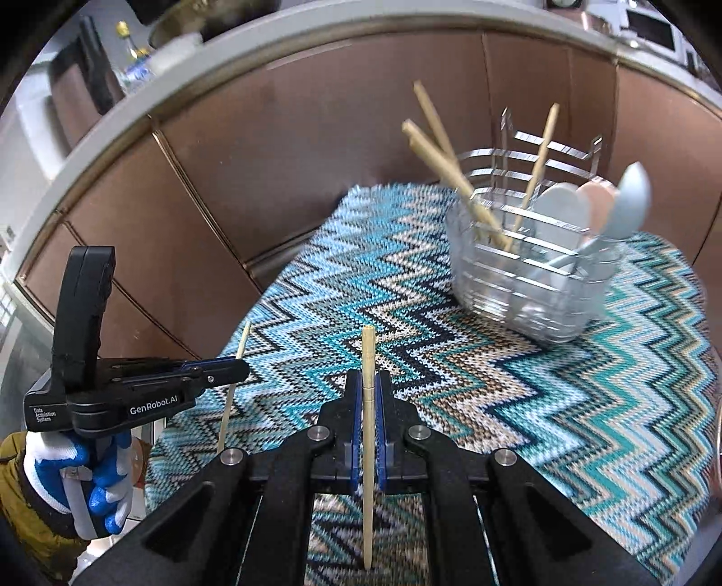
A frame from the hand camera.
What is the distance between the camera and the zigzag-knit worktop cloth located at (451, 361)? 22.8 centimetres
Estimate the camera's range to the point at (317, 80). 29.6 centimetres
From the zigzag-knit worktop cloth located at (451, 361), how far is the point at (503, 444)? 8.5 centimetres
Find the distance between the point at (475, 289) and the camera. 22.3 centimetres
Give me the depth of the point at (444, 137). 16.0 centimetres
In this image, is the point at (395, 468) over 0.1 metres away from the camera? no
